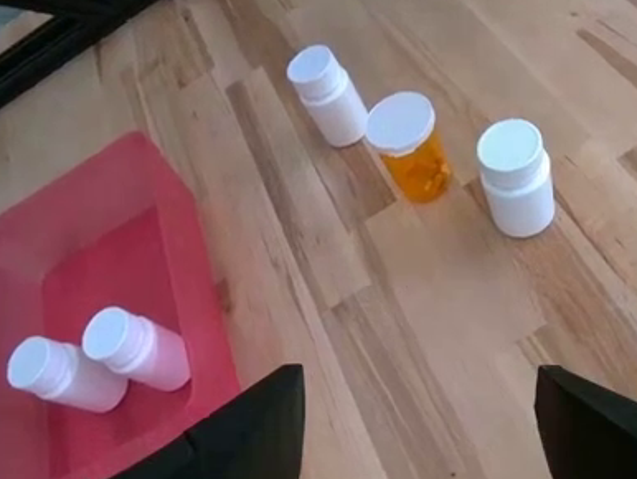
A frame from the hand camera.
lateral delta fingertips to the white-capped white bottle at (55,372)
I need it in inches. Round it. Tell me briefly.
Answer: About 9 in to the left, I think.
How far past the fingertips, in the pointing direction, is the white-capped white bottle at (55,372) (inches)? Round it. Tell me briefly.
Answer: 8 in or so.
